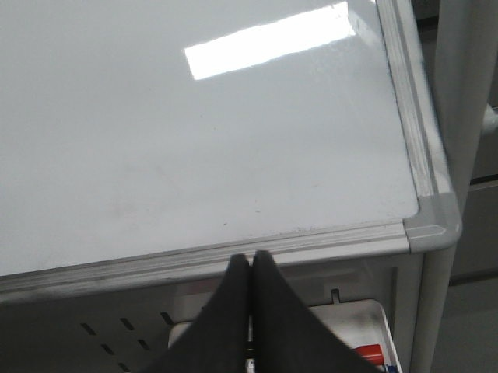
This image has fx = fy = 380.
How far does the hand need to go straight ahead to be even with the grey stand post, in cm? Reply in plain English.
It's 9.2 centimeters.
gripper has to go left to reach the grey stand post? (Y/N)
N
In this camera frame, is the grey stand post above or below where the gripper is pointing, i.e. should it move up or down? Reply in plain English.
Looks like up.
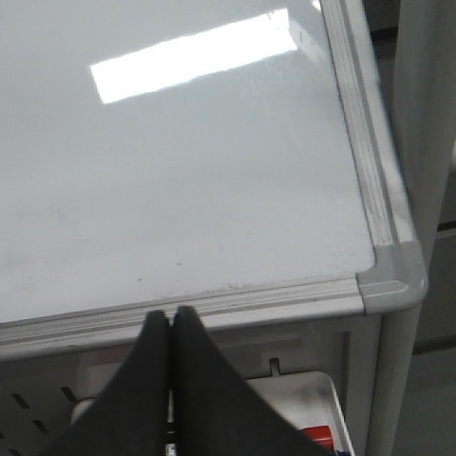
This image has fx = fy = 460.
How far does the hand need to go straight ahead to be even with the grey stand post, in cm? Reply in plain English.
It's 9.0 centimeters.
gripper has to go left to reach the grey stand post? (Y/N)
N
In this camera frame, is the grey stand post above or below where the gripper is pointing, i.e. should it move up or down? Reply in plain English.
Looks like up.
